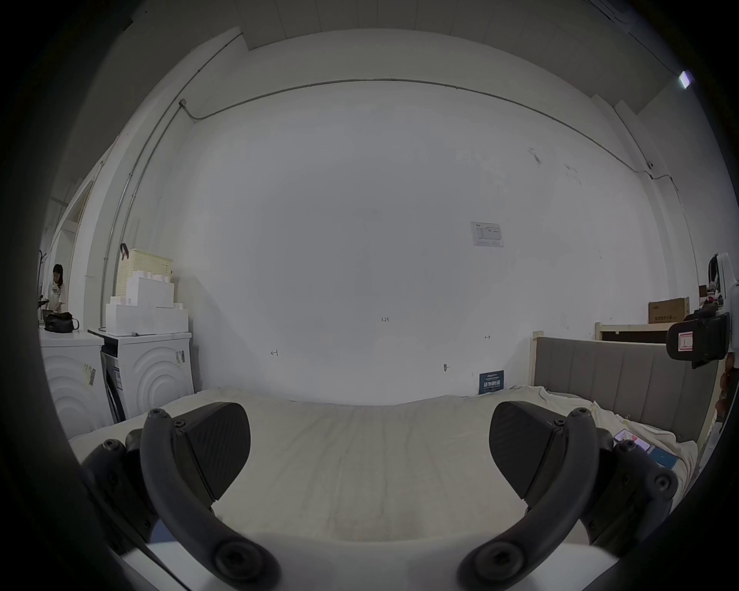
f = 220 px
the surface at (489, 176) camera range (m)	1.25
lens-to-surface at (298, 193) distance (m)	1.26
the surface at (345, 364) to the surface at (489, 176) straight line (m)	1.57
